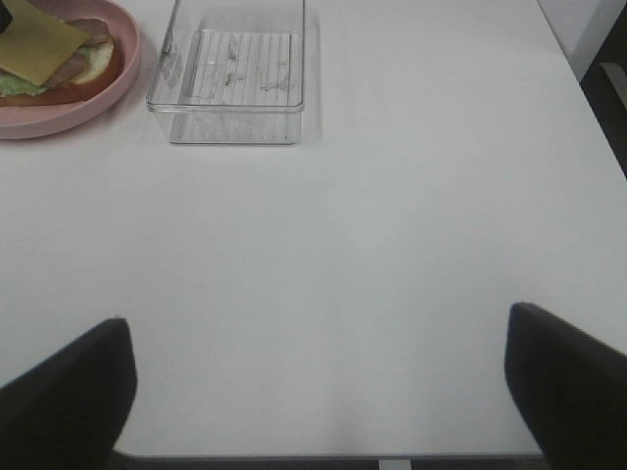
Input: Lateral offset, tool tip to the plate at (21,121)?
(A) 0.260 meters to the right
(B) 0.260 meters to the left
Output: (B) 0.260 meters to the left
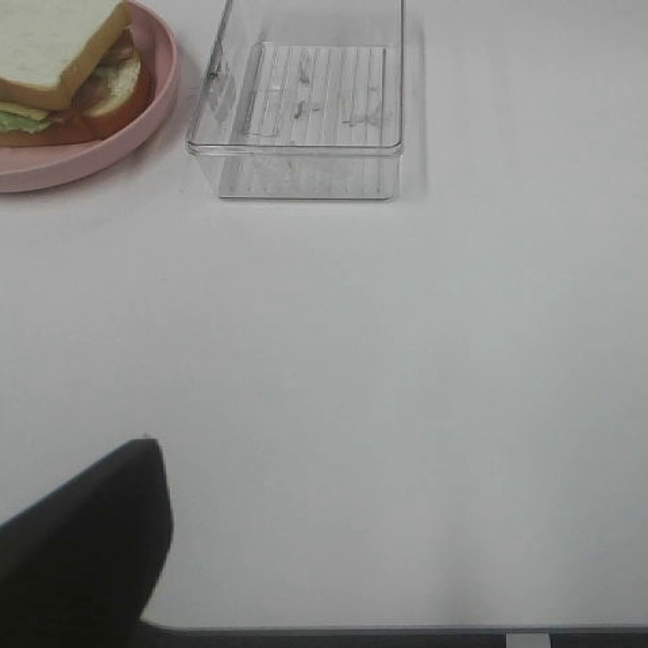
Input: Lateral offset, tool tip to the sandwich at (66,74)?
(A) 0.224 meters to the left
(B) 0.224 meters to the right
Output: (A) 0.224 meters to the left
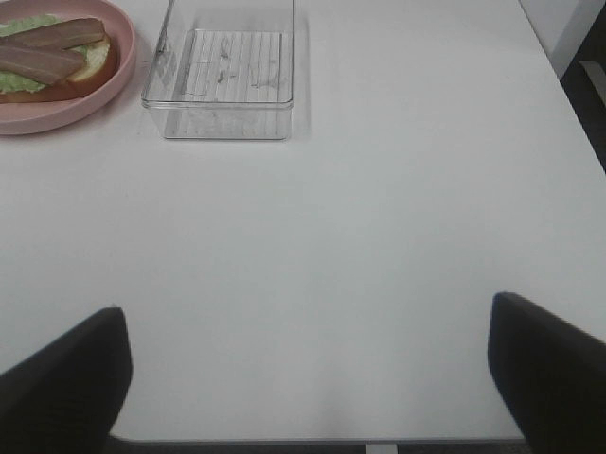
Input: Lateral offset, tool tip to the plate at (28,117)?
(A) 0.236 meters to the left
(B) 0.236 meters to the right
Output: (A) 0.236 meters to the left
